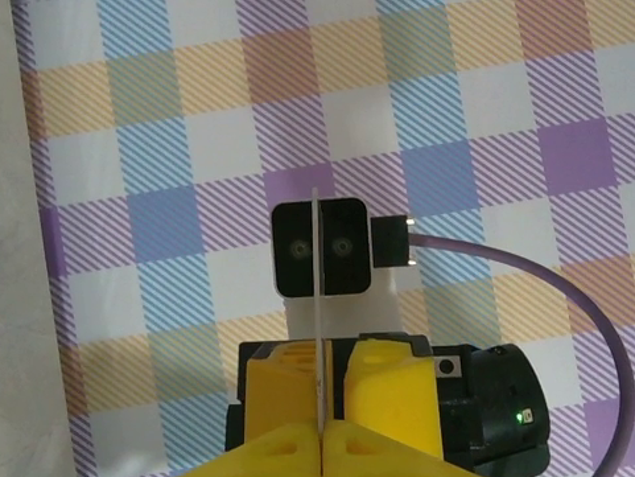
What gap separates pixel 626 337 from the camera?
2.168ft

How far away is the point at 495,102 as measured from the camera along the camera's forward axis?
673 millimetres

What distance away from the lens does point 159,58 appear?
2.195 ft

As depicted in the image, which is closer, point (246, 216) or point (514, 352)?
point (514, 352)

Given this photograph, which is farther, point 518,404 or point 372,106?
point 372,106

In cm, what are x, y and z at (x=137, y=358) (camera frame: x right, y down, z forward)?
(-22.7, 15.2, 64.9)

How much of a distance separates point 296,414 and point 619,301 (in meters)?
0.663

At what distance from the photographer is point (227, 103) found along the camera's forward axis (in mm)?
668

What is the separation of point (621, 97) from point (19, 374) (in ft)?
2.537

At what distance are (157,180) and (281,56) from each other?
225mm

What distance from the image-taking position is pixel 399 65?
672 millimetres

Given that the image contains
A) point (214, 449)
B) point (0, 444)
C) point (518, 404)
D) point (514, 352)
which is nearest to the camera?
point (518, 404)

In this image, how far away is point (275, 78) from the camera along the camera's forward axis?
2.198 ft

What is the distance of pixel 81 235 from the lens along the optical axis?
0.655 meters

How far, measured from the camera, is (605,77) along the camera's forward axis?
2.218 ft

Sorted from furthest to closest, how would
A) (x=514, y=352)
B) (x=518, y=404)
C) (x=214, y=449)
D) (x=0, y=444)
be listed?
1. (x=214, y=449)
2. (x=0, y=444)
3. (x=514, y=352)
4. (x=518, y=404)

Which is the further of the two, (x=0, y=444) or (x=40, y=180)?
(x=40, y=180)

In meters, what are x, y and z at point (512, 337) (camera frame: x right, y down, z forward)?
(0.251, 0.127, 0.661)

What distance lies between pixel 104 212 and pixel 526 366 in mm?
551

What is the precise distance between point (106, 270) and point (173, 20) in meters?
0.331

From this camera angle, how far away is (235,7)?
67.3 cm

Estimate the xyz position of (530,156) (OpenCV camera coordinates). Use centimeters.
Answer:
(27.4, -10.5, 67.0)

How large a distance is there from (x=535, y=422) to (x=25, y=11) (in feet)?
2.433
